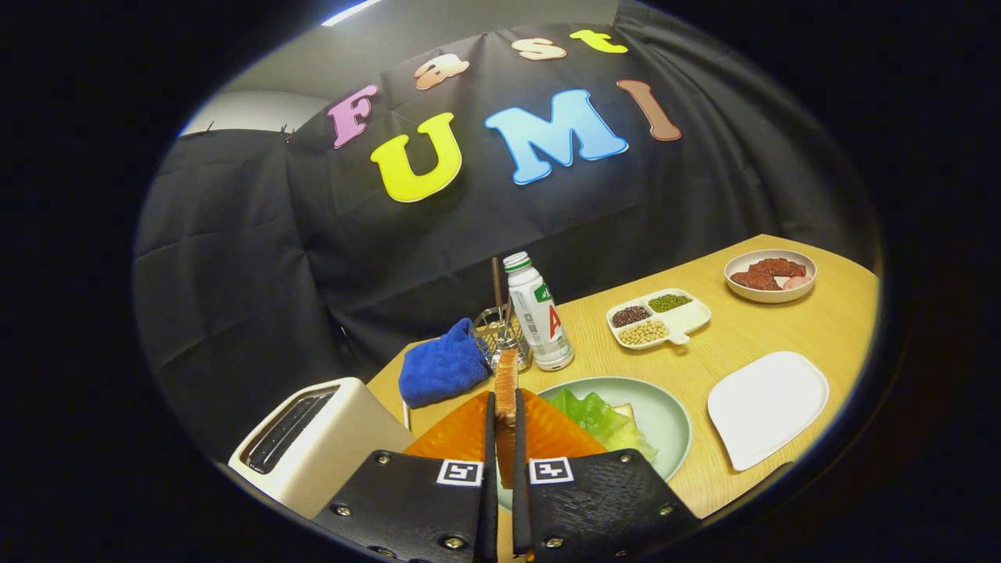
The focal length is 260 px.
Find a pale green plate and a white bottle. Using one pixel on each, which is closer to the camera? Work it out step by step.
Pale green plate: at (669, 418), depth ≈ 17.2 cm
White bottle: at (538, 313), depth ≈ 35.8 cm
Depths: 17.2 < 35.8
Answer: pale green plate
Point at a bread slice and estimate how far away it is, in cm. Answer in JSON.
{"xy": [623, 410], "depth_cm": 20.6}
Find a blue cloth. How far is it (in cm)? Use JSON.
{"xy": [442, 367], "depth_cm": 40.1}
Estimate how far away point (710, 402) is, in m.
0.17
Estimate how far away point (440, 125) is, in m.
0.62
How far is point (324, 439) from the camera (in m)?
0.10
